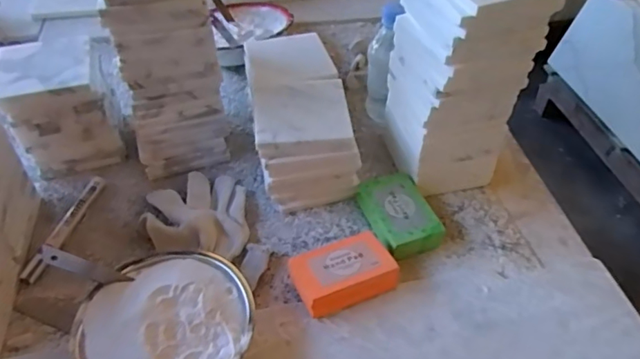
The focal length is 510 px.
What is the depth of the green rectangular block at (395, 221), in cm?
56.8
